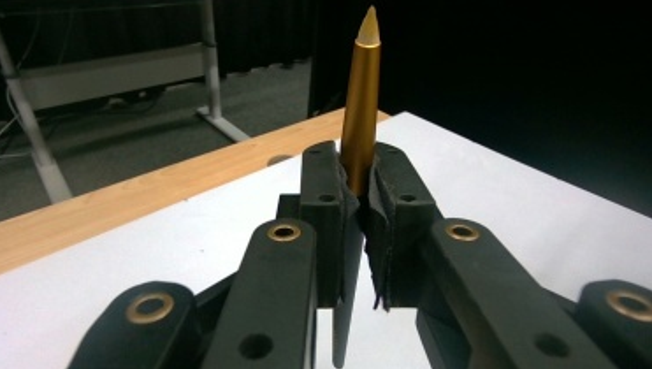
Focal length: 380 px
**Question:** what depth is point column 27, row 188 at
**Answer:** 54.6 inches

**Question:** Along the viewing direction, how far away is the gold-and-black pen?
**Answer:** 3.9 inches

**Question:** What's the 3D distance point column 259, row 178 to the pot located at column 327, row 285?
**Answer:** I can't see the pot here.

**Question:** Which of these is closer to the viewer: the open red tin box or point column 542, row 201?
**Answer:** I can't spot any open red tin box.

